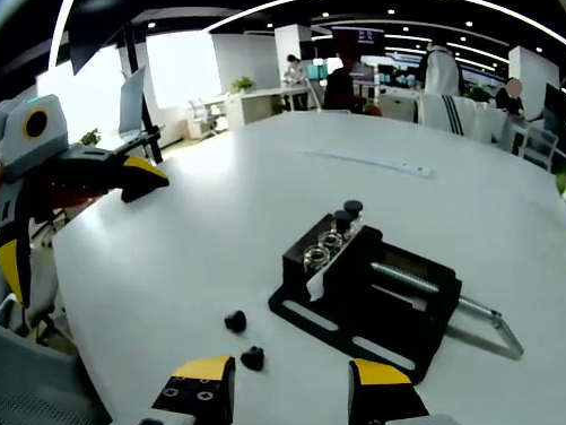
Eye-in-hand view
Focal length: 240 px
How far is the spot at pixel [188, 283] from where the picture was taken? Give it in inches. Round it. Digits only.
10
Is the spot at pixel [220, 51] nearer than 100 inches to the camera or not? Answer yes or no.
no
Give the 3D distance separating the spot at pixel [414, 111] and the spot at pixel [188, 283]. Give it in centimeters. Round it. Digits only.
285
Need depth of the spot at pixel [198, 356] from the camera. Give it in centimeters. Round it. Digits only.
17
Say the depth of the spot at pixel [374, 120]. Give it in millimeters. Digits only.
899
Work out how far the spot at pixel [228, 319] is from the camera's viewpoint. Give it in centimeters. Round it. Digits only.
18
